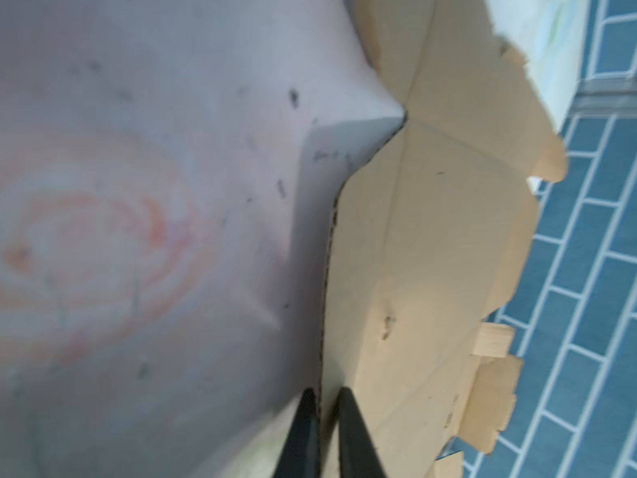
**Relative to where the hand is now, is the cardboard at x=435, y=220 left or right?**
Right

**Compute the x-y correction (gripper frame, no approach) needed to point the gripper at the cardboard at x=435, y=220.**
Right 5.7 cm, up 3.6 cm

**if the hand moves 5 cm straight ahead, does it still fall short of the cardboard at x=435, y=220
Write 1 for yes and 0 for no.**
1

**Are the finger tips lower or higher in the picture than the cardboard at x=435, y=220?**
Lower

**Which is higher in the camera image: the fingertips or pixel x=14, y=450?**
The fingertips

